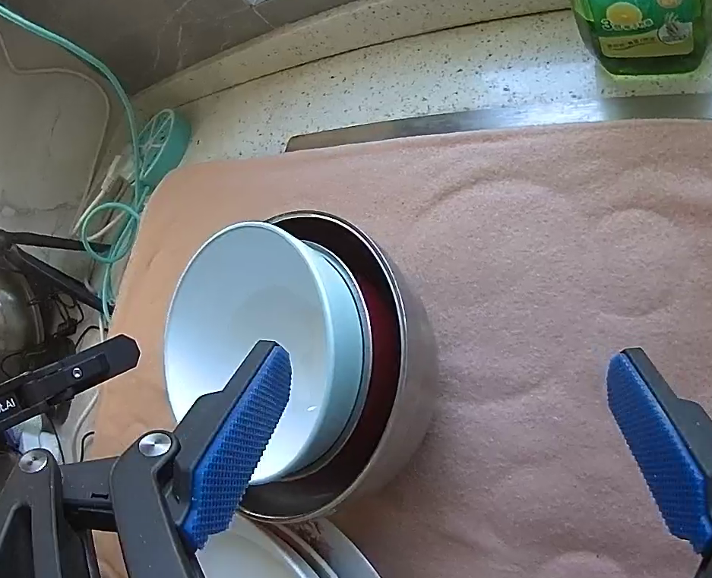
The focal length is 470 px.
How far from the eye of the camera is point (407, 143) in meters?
0.29

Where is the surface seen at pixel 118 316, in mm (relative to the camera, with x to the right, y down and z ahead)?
(-244, 35, 437)

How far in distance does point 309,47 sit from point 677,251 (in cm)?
38.1

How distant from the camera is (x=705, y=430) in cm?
6.9

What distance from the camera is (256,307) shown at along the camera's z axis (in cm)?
21.7

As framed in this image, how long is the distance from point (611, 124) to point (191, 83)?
0.51m

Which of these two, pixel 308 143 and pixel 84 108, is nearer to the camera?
pixel 308 143

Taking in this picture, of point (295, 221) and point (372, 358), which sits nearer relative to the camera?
point (372, 358)

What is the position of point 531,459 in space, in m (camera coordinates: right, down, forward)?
(0.075, 0.079, 0.190)

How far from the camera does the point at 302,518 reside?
17.1cm

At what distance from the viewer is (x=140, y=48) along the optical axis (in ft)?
1.64

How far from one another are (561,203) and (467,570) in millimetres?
190

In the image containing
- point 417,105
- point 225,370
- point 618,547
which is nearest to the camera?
point 618,547

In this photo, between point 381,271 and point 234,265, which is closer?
point 381,271

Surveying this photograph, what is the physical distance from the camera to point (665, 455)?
0.07 m

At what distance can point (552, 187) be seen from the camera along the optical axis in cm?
22.1

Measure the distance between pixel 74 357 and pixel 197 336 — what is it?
69 mm

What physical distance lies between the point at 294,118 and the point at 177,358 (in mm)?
284

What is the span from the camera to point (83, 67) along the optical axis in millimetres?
559

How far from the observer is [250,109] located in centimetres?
47.8

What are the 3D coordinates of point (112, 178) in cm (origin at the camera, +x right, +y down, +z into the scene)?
(-31.1, -12.3, 51.9)

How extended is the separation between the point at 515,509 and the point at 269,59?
46.1 centimetres

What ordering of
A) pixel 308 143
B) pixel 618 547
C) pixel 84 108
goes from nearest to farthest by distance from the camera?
pixel 618 547, pixel 308 143, pixel 84 108
